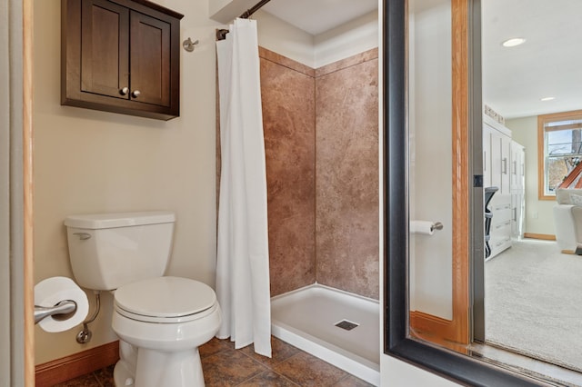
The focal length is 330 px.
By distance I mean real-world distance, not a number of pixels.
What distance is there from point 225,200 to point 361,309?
1362 millimetres

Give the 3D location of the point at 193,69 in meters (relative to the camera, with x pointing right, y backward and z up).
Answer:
(-0.64, -2.11, 0.81)

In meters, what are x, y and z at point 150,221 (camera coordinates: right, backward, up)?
(-0.73, -1.68, -0.14)

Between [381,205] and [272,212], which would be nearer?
[381,205]

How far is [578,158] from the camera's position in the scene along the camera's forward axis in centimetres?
116

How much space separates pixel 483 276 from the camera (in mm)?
1361

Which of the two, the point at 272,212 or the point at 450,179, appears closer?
the point at 450,179

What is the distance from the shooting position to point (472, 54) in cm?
140

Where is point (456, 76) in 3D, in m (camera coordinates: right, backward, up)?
(0.75, -1.47, 0.53)

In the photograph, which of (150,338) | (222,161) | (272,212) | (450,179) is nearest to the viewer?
(150,338)

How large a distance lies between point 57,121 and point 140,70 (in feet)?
1.57

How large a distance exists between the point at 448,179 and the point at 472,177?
0.34 ft

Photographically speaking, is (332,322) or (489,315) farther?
(332,322)

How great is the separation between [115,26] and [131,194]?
2.88 feet

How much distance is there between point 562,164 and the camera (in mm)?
1197

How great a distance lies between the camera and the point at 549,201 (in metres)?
1.23

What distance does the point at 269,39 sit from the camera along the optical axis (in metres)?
2.59

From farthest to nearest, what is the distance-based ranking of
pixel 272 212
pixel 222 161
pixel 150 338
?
pixel 272 212 > pixel 222 161 > pixel 150 338

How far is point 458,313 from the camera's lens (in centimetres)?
143

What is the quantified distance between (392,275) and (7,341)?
4.37 ft

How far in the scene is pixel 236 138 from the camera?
1.96 metres

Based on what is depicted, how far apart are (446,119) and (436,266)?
680 millimetres

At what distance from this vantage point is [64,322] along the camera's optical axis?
441 mm
